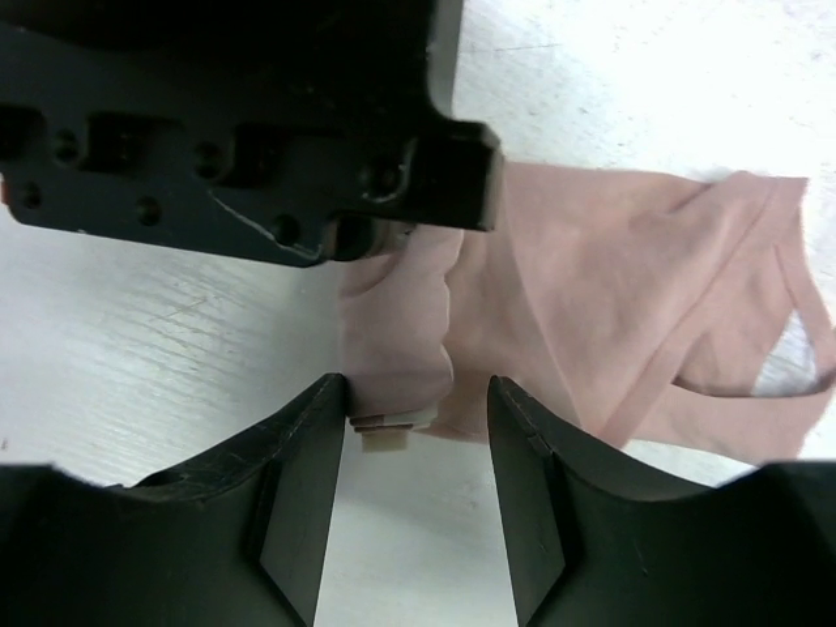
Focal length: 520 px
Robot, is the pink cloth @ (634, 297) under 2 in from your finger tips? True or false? false
